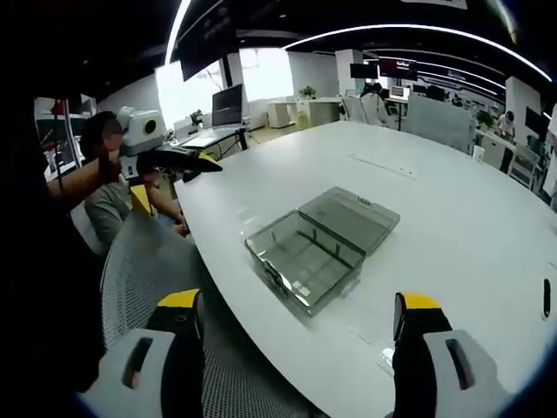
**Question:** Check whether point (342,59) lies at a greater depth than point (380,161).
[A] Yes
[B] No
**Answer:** A

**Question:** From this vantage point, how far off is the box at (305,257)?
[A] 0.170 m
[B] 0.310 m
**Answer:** B

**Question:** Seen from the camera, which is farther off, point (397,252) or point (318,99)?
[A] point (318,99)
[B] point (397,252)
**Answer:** A

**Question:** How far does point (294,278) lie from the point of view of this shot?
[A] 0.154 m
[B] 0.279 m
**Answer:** B

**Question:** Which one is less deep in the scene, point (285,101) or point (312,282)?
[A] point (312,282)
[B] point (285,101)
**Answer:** A

